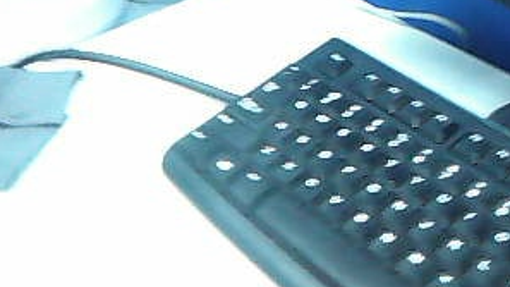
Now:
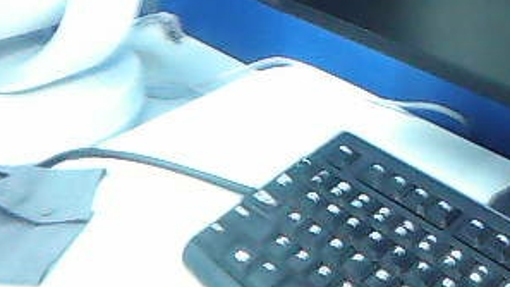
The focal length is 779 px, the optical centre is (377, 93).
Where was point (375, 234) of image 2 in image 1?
[366, 147]
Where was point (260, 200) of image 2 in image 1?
[244, 108]
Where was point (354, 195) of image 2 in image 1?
[345, 105]
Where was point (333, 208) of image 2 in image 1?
[323, 119]
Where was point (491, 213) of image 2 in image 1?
[492, 129]
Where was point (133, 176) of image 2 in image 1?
[109, 79]
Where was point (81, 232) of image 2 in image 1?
[53, 136]
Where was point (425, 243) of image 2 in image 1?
[420, 157]
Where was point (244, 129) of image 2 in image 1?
[230, 35]
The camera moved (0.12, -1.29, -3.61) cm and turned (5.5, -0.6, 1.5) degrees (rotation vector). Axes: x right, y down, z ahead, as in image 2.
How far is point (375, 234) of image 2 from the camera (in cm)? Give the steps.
Match in image 1: (366, 147)
Lens distortion: small
Without the rotation = (366, 147) rotated by (-5.5, 0.6, -1.5) degrees = (377, 223)
Shift in y = 223 - 234 = -11 px
Pixels from centre = 223 - 93 = 130 px
Depth = (focal length × move down - pixels from centre × move ahead) / shift = (779 × (-1.29) - 130 × (-3.61)) / (-11) = (-1004.91 - (-469.3)) / (-11) = -535.61 / (-11) = 48.7 cm
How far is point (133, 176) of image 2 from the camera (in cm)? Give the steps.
Match in image 1: (109, 79)
Lens distortion: small
Without the rotation = (109, 79) rotated by (-5.5, 0.6, -1.5) degrees = (118, 161)
Shift in x = 118 - 133 = -15 px
Pixels from centre = 118 - 377 = -259 px
Depth = (focal length × move right - pixels from centre × move ahead) / shift = (779 × 0.12 - (-259) × (-3.61)) / (-15) = (93.48 - 934.99) / (-15) = -841.51 / (-15) = 56.1 cm
